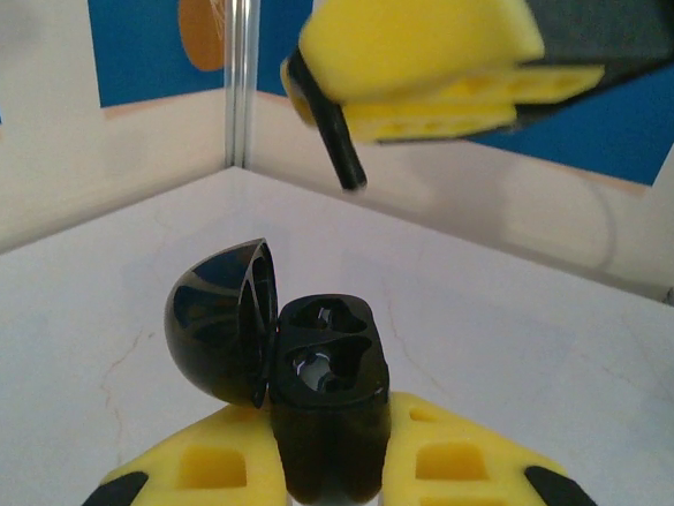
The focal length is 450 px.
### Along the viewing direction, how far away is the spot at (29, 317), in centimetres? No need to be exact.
~41 centimetres

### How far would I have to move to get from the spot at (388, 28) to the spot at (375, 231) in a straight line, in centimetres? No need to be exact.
~58 centimetres

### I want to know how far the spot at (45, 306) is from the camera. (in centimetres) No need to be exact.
~43 centimetres

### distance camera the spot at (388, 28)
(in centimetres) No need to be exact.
~8 centimetres

